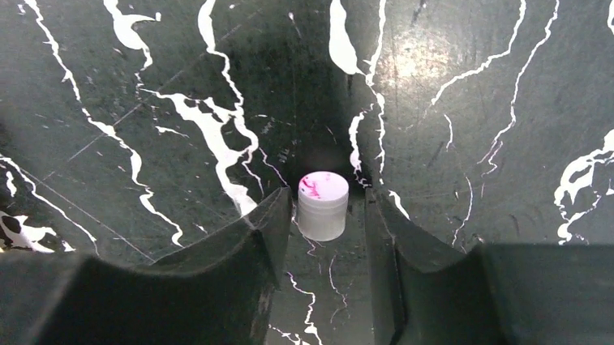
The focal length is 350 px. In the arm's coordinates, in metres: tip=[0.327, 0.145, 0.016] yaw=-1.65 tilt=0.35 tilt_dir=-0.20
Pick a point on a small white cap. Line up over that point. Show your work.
Small white cap: pixel (323, 206)
Spot straight below the gripper: (326, 195)
Error right in the picture: about -0.001 m
Error up in the picture: about 0.001 m
Picture right, in the arm's axes = (cos(yaw), sin(yaw)) = (cos(-1.65), sin(-1.65)) = (-0.079, -0.997)
Picture up, in the arm's axes = (-sin(yaw), cos(yaw)) = (0.997, -0.079)
Move = error right * picture right + error up * picture up = -0.001 * (-0.079, -0.997) + 0.001 * (0.997, -0.079) = (0.001, 0.001) m
New position = tip + move = (0.327, 0.145) + (0.001, 0.001) = (0.328, 0.146) m
Length of the move = sqrt(0.001^2 + 0.001^2) = 0.001 m
Lined up to begin with (within 0.02 m)? 0.001 < 0.02, so yes
